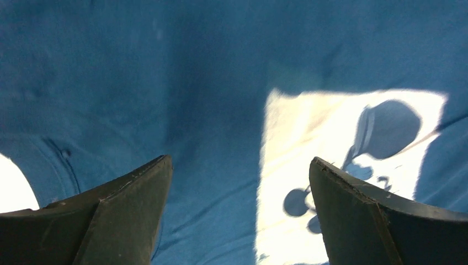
how far is the cloth near (166, 83) off the gripper centerline, left or right, in centimeters?
Left: 4.8 cm.
Would the gripper still be short of the cloth near (166, 83) after advancing 10 cm in the direction it points? True or false?
False.
